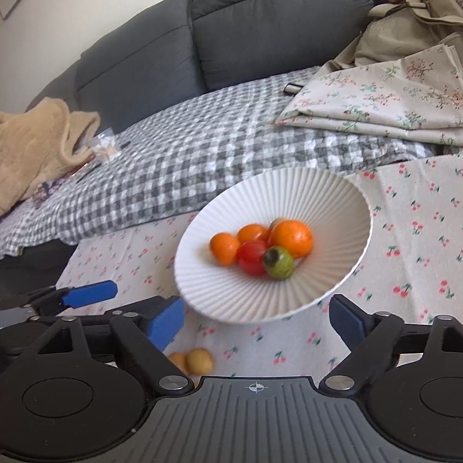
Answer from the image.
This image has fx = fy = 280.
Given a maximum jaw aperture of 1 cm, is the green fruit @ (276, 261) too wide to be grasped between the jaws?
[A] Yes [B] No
[A]
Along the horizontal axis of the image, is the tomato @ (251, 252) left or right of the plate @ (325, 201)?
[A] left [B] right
[A]
